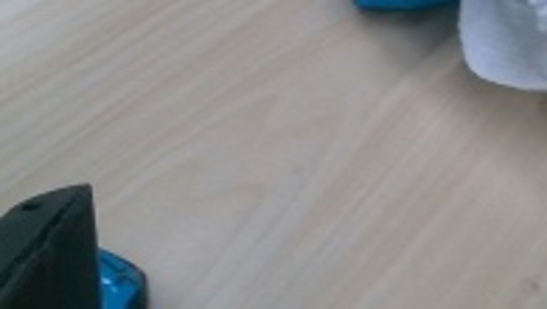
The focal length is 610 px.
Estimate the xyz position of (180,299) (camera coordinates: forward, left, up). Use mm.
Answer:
(177, 27, -42)

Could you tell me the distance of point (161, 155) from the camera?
7.99 inches

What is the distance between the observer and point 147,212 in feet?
0.626

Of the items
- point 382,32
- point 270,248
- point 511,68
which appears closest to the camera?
point 270,248

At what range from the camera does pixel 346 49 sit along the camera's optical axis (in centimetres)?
24.2

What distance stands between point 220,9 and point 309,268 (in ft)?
0.368

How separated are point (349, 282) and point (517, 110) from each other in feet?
0.342

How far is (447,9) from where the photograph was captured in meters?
0.264

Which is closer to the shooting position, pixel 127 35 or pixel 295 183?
pixel 295 183

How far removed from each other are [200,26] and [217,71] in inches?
0.90

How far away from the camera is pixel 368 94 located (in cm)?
23.1

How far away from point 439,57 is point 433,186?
62 mm

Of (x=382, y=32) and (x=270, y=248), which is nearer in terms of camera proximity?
(x=270, y=248)

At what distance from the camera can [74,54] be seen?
0.220 meters

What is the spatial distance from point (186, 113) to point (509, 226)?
11.8cm

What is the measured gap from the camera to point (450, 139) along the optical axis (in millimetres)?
225

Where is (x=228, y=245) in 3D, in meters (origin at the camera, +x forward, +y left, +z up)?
(0.189, 0.014, -0.028)

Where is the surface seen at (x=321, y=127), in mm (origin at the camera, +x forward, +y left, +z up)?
(219, -17, 9)

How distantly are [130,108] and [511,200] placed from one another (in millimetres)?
137

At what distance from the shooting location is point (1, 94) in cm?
20.7

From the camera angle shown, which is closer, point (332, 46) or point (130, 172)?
point (130, 172)

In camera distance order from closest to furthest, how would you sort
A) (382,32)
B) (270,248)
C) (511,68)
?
(270,248) < (511,68) < (382,32)

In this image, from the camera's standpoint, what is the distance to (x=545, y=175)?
8.78 inches
